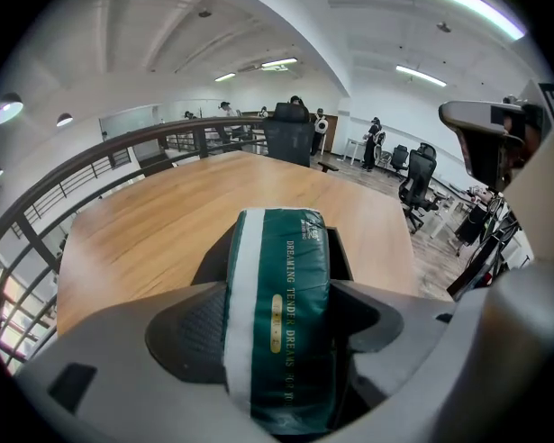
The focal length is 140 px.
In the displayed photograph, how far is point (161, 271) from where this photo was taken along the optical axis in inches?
7.38

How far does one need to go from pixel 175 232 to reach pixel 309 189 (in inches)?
16.27

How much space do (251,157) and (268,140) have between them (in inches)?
19.44

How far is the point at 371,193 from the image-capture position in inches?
19.59

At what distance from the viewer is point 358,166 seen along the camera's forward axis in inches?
149.37

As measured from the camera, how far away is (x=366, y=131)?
11.561 feet

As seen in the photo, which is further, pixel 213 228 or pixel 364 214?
pixel 364 214

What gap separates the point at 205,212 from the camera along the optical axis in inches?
12.49

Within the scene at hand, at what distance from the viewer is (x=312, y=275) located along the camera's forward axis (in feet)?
0.228

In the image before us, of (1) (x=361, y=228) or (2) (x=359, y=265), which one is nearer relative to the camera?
(2) (x=359, y=265)

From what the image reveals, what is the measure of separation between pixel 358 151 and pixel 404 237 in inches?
199.79

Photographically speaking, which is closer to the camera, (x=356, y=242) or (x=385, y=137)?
(x=356, y=242)

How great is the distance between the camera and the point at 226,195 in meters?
0.386

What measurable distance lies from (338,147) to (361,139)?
87.8 centimetres

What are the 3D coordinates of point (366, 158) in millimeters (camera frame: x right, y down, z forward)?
(2635, -1873, 3369)

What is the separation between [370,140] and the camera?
118.95 inches

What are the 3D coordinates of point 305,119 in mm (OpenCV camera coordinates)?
(260, -930, 1046)

